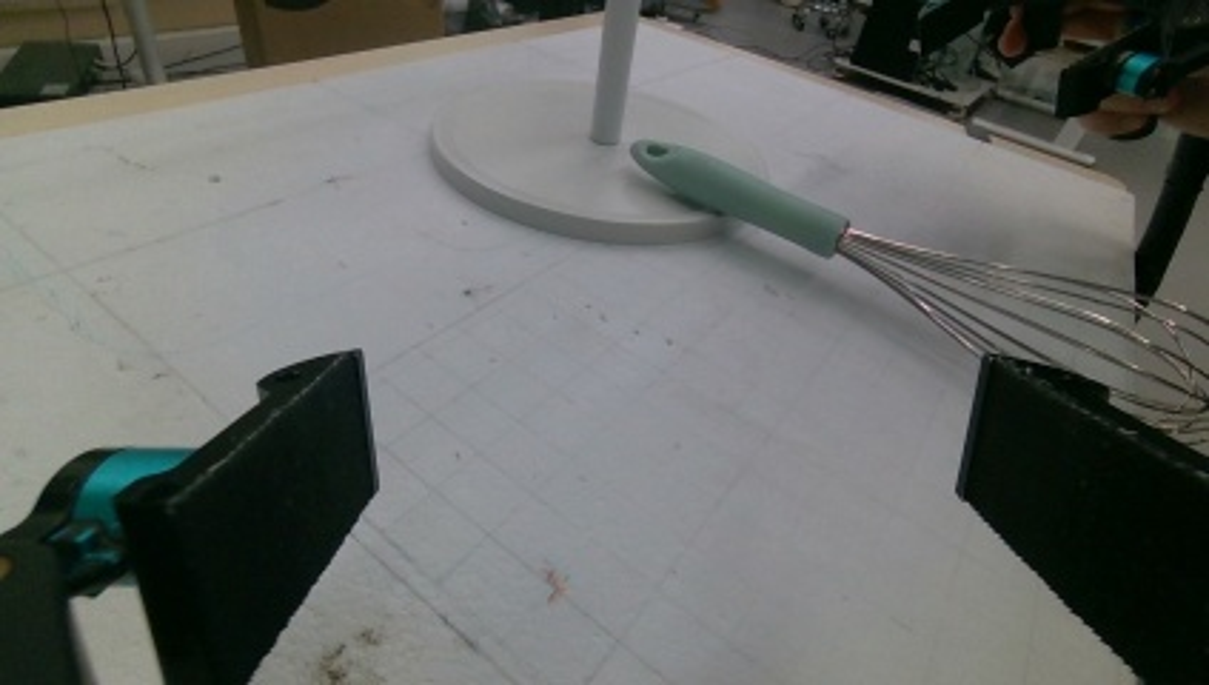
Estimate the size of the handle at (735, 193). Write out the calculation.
True size ~ 12.3 cm
Edge pixels: (631, 146), (836, 239)
Size in pixels = sqrt((836 - 631)**2 + (239 - 146)**2) = 225 px
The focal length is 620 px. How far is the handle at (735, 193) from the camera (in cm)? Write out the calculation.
Depth = focal length * true size / size in pixels = 620 * 12.3 / 225 = 33.9 cm
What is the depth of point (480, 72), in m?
0.49
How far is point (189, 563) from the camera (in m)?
0.06
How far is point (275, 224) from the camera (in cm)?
28.6
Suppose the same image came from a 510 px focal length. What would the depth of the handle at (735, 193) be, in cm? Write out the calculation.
Depth = focal length * true size / size in pixels = 510 * 12.3 / 225 = 27.9 cm
